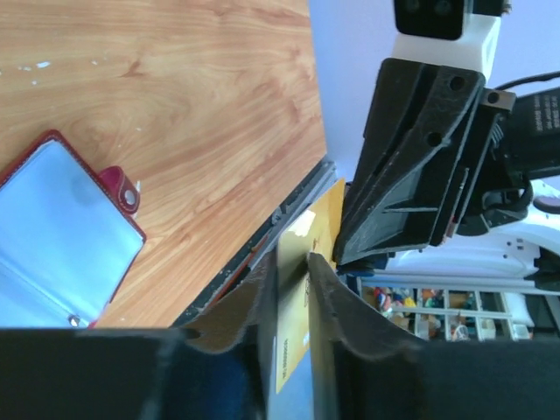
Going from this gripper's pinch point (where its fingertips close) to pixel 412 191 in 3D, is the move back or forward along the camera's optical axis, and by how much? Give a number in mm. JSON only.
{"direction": "forward", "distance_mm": 62}

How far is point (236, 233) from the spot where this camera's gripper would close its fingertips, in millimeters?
290

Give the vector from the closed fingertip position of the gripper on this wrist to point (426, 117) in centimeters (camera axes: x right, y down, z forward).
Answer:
(7.2, -6.8, 4.8)

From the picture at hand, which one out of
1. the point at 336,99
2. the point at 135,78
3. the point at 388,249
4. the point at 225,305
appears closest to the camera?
the point at 225,305

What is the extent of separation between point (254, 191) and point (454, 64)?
0.304 meters

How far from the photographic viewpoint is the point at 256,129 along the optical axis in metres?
0.485

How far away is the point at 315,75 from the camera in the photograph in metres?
0.727

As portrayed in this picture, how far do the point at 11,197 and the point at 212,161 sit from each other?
0.207 metres

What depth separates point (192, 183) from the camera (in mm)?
358

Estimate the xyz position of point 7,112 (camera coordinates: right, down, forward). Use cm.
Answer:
(-14.4, -5.2, 20.6)

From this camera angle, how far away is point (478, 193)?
0.310m

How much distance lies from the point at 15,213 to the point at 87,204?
0.142 feet

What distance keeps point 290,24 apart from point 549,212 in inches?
18.21

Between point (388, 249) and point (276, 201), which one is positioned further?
point (276, 201)

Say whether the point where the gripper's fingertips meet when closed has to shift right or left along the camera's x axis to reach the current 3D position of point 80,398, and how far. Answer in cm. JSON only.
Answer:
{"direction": "left", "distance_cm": 2.1}

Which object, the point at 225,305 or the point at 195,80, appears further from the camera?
the point at 195,80

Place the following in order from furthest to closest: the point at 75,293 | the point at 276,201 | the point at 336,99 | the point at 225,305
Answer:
the point at 336,99 > the point at 276,201 > the point at 75,293 > the point at 225,305

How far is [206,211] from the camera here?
0.378m

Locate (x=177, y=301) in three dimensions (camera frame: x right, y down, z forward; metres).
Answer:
(-0.089, 0.080, 0.333)

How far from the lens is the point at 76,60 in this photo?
24.5 centimetres

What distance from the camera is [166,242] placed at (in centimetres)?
32.1

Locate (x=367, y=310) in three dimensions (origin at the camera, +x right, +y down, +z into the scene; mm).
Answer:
(21, 24, 88)

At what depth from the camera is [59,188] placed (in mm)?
224

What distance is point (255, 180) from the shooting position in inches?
18.99

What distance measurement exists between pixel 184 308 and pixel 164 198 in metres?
0.101

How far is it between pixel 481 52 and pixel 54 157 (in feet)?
0.817

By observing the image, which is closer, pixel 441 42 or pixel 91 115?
pixel 441 42
